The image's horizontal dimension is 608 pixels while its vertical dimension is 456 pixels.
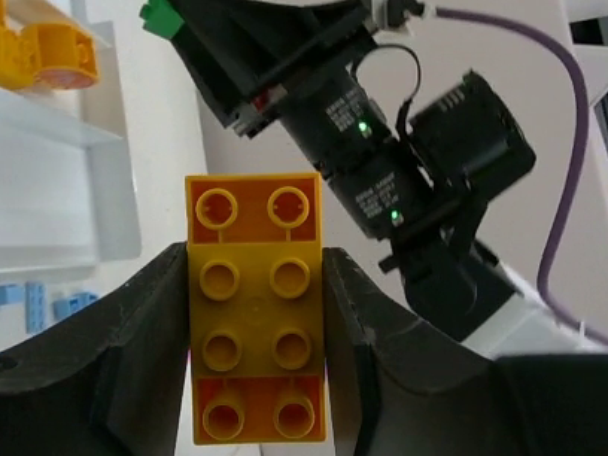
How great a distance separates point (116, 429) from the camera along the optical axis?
0.256 ft

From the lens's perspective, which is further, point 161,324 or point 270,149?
point 270,149

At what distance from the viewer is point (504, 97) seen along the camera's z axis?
819mm

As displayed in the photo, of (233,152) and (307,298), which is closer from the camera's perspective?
(307,298)

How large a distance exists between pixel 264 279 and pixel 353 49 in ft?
0.855

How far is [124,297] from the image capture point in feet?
0.344

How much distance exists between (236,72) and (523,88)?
1.973 ft

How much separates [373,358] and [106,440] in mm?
36

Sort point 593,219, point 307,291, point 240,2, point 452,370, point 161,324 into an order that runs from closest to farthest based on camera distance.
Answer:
point 452,370
point 161,324
point 307,291
point 240,2
point 593,219

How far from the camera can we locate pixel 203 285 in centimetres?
12.8

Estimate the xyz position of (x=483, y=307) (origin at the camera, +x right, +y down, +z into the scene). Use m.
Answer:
(0.118, 0.052, 0.389)

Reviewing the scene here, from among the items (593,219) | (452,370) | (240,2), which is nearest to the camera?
(452,370)

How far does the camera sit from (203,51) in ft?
1.220

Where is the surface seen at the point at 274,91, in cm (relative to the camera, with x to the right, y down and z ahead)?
(-1.8, -8.2, 34.6)

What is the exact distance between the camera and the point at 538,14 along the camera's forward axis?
81.5 centimetres

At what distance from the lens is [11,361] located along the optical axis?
0.076m

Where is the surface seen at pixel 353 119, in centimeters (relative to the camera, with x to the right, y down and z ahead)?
(3.2, -6.9, 36.9)

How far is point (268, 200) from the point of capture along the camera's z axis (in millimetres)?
133

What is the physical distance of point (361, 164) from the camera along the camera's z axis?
375 mm

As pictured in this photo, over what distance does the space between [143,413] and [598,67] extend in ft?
5.524

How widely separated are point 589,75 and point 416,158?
4.600 feet

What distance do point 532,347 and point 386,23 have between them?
243 mm

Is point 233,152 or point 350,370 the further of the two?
point 233,152
